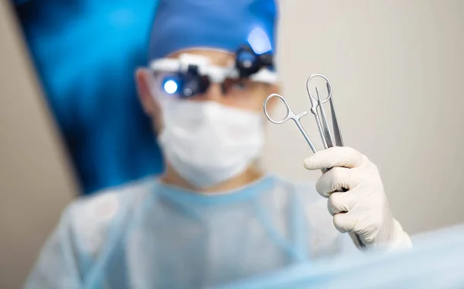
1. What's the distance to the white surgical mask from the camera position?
33in
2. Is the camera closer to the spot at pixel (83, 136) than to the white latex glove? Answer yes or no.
no
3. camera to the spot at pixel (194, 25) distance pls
33in
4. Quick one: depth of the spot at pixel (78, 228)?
35in
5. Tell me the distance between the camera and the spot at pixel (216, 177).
34in
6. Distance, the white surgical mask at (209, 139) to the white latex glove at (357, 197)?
10in
